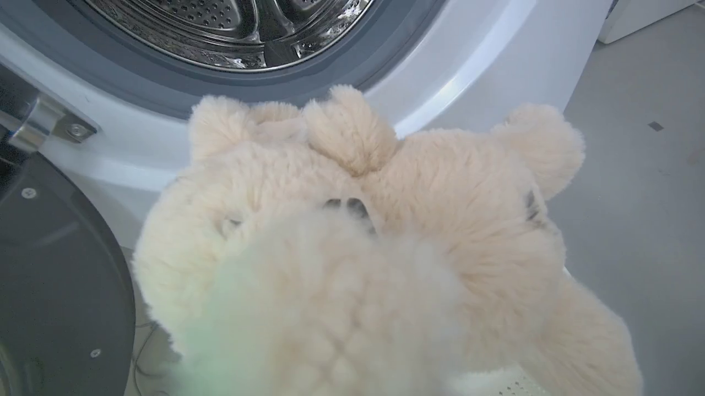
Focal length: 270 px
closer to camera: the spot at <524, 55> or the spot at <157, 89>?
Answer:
The spot at <157, 89> is the nearer one.
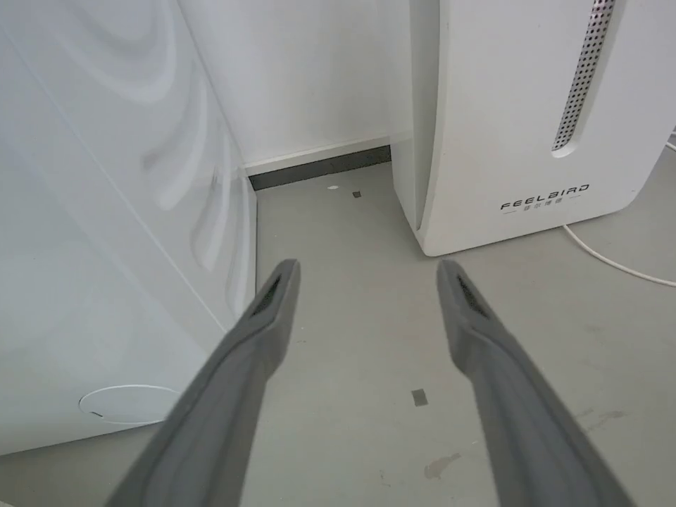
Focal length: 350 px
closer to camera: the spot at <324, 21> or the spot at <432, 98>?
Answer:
The spot at <432, 98> is the nearer one.
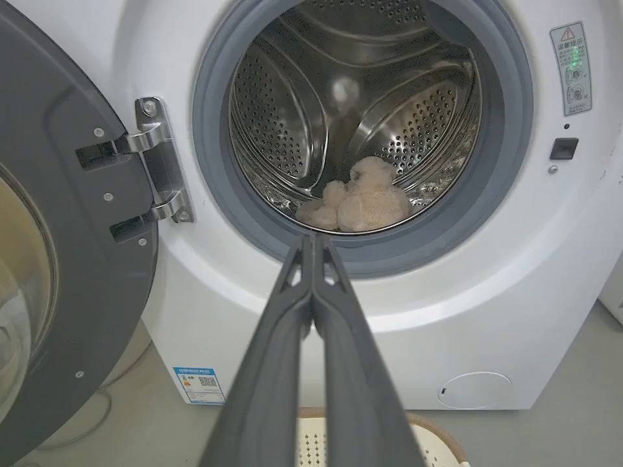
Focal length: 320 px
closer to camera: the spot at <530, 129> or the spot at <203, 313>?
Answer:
The spot at <530, 129> is the nearer one.
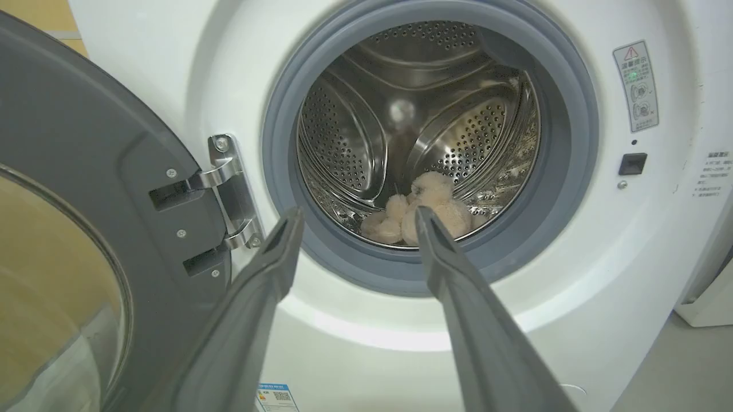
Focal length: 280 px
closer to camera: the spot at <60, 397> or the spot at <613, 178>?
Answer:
The spot at <60, 397> is the nearer one.
